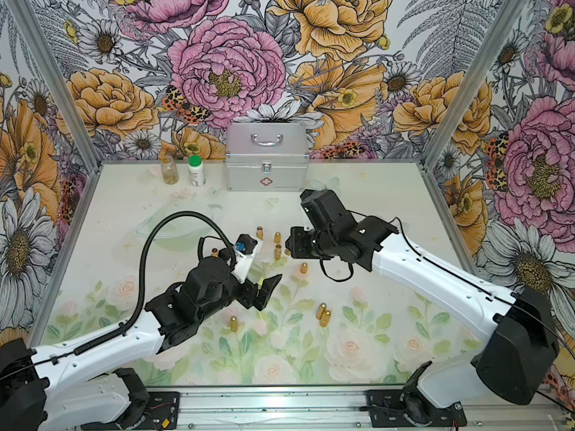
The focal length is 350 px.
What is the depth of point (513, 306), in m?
0.442
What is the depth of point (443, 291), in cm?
48.1
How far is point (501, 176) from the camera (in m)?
0.933
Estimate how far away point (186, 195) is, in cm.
115.0
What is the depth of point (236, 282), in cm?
68.7
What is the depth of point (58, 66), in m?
0.996
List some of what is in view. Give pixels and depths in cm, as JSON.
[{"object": "white bottle green cap", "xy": [195, 165], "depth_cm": 111.3}]
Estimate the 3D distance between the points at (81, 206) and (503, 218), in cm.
125.8
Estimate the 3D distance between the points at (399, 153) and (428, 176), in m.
0.127
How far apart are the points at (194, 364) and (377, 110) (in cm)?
90.6
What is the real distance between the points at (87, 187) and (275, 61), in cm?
77.1
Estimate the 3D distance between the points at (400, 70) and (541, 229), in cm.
53.9
